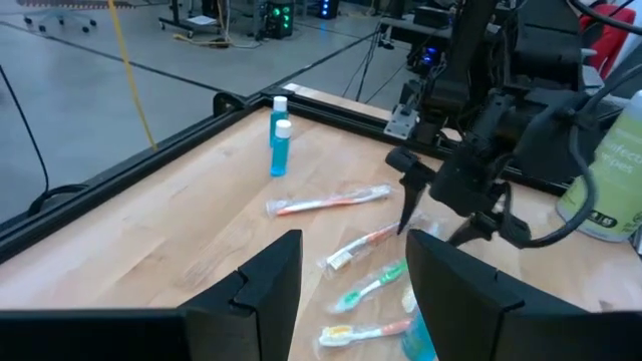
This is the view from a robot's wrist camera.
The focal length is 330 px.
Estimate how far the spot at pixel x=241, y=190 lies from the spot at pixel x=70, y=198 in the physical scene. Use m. 0.212m
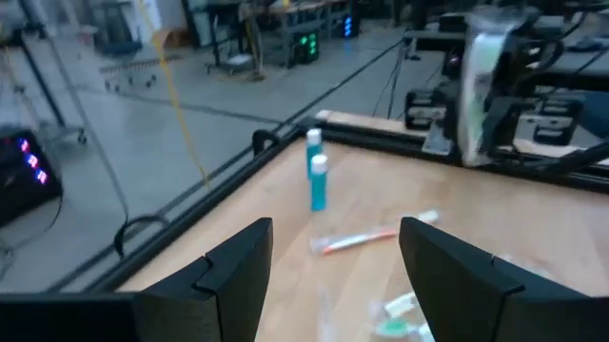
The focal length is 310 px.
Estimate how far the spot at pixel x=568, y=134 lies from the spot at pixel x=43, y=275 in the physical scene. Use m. 2.131m
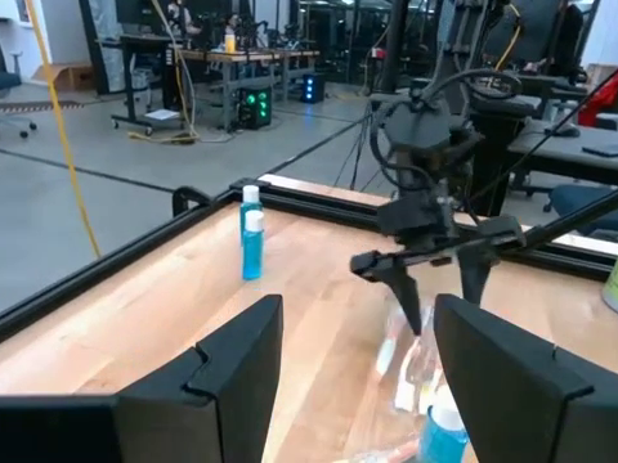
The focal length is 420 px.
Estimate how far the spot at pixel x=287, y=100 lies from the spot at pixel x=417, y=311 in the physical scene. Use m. 6.574m
